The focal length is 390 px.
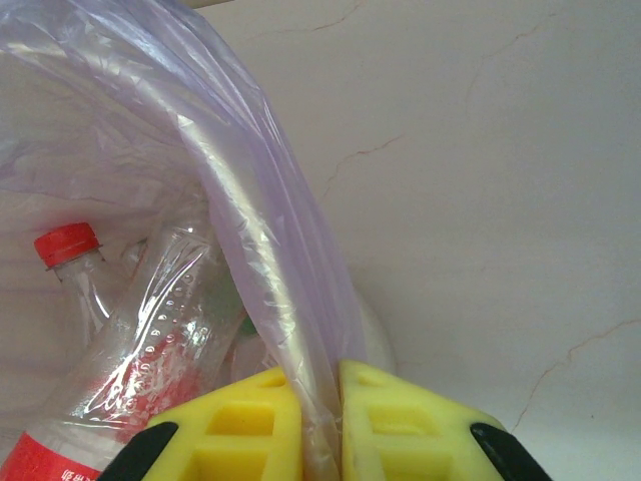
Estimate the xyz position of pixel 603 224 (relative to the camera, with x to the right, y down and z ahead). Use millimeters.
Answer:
(238, -13, 325)

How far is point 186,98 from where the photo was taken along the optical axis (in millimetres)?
88

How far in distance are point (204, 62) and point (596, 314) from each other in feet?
1.134

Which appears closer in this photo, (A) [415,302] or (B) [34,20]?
(B) [34,20]

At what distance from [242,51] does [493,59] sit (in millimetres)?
288

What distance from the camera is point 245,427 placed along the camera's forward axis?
73 millimetres

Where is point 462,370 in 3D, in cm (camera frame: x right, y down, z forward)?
(12.1, 10.9, 33.0)

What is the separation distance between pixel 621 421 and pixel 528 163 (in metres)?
0.216

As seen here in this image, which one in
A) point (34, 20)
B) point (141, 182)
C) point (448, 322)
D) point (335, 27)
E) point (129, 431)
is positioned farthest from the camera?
point (335, 27)

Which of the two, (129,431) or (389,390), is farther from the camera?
(129,431)

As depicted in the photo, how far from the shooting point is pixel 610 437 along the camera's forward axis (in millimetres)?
289

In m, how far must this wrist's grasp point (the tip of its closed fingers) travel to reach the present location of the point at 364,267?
0.286

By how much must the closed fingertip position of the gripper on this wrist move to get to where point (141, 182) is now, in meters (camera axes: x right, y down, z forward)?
(-0.088, -0.062, 0.097)

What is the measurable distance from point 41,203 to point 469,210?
1.061 feet

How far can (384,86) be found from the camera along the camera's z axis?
0.415 m

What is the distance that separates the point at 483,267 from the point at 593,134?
0.152m

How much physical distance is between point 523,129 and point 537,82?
0.162 ft

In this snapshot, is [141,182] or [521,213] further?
[521,213]

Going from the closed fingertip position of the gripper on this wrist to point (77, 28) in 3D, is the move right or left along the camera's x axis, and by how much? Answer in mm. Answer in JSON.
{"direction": "left", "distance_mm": 61}

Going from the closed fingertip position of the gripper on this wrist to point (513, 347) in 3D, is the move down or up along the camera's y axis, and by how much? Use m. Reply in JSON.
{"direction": "down", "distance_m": 0.054}

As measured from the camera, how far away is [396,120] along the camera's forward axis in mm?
402

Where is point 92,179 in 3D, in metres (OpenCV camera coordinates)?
(-0.109, -0.029, 0.189)

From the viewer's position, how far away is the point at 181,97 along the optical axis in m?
0.088

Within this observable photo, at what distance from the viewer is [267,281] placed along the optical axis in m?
0.077

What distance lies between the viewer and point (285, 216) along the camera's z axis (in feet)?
0.286

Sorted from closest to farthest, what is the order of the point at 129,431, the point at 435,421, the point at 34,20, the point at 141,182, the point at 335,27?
1. the point at 435,421
2. the point at 34,20
3. the point at 129,431
4. the point at 141,182
5. the point at 335,27

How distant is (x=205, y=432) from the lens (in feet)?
0.209
